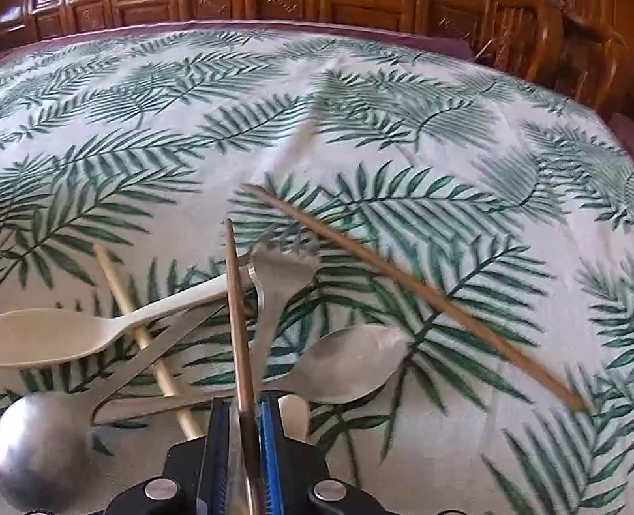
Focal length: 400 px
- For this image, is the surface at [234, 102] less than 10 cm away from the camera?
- no
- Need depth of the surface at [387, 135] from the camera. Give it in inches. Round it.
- 11 in
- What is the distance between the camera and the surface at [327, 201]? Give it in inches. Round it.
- 9 in
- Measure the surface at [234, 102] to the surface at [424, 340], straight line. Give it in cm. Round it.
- 25 cm
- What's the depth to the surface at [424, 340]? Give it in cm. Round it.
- 16 cm
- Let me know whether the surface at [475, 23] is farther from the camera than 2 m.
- no
